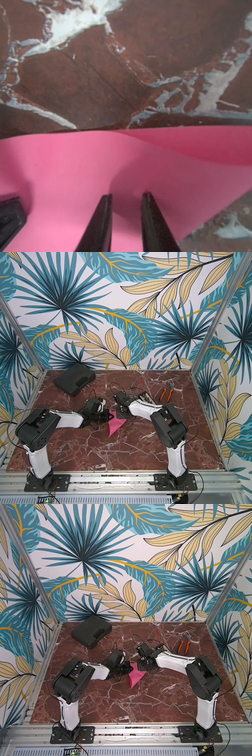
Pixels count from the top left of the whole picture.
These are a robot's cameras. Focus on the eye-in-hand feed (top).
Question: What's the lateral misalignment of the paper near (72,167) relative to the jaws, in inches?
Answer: Left: 1.2 in.

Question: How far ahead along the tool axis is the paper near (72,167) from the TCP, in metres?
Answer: 0.010 m.

